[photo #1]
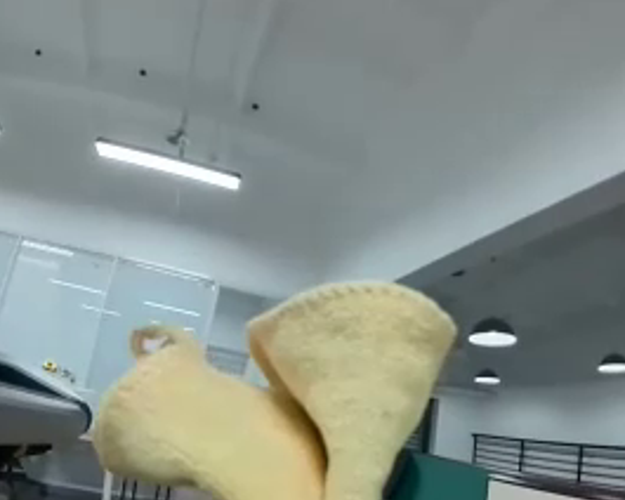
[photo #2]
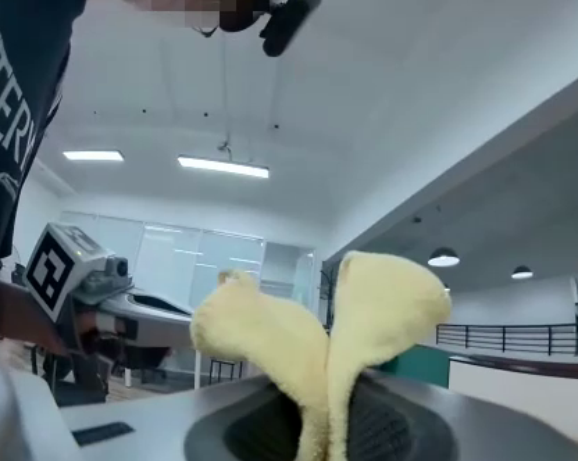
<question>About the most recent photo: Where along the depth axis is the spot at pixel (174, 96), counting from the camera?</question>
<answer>Looking through the camera, the spot at pixel (174, 96) is about 269 cm away.</answer>
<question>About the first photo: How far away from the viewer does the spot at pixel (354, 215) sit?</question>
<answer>The depth of the spot at pixel (354, 215) is 350 cm.</answer>
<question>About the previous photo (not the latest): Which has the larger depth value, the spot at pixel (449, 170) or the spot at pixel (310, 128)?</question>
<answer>In terms of distance to the camera, between the spot at pixel (449, 170) and the spot at pixel (310, 128) the larger belongs to the spot at pixel (310, 128).</answer>
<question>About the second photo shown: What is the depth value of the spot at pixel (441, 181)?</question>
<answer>The spot at pixel (441, 181) has a depth from the camera of 121 cm.</answer>
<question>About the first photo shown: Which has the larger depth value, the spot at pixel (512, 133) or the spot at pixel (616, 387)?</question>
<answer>Comparing how far the spot at pixel (512, 133) and the spot at pixel (616, 387) are from the camera, the farther is the spot at pixel (616, 387).</answer>
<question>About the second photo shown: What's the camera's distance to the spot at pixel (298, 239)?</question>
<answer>The spot at pixel (298, 239) appears at a camera distance of 358 cm.</answer>
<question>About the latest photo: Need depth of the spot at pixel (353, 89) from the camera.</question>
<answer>Looking through the camera, the spot at pixel (353, 89) is about 227 cm away.</answer>
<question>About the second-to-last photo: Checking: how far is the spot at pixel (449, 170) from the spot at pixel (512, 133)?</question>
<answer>The spot at pixel (449, 170) and the spot at pixel (512, 133) are 51 cm apart.</answer>
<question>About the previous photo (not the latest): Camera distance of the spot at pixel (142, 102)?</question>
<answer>Relative to the camera, the spot at pixel (142, 102) sits at a depth of 320 cm.</answer>
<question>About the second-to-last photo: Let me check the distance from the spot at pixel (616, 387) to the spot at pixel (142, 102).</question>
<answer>distance from the spot at pixel (616, 387) to the spot at pixel (142, 102) is roughly 789 cm</answer>
